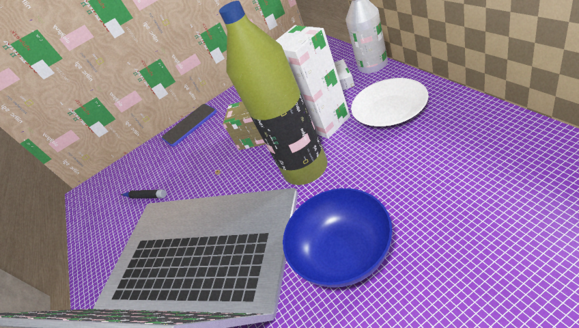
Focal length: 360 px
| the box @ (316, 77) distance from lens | 62.4cm. |
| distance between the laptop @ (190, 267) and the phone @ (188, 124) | 43.5cm. |
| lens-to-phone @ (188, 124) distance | 91.3cm. |
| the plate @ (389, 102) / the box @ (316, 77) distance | 17.3cm. |
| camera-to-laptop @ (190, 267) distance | 58.3cm. |
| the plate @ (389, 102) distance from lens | 70.6cm. |
